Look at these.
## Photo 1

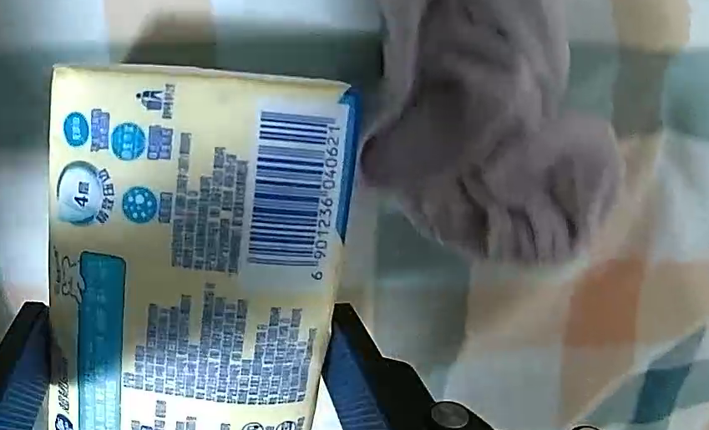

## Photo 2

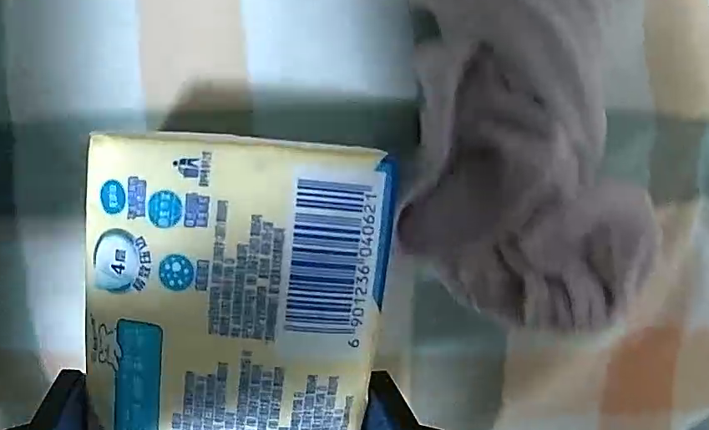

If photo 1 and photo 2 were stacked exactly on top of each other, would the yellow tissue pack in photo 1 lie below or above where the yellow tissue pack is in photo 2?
above
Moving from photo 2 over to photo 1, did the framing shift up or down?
down
